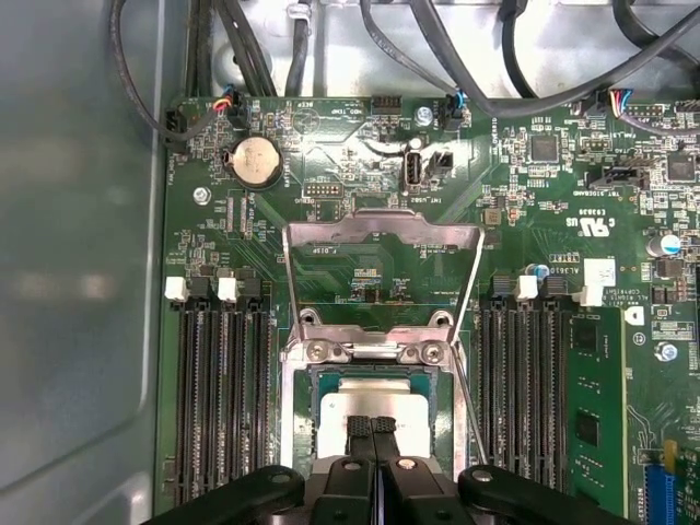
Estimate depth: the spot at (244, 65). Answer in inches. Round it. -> 8
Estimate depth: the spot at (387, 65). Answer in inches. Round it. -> 8
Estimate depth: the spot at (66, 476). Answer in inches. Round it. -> 5
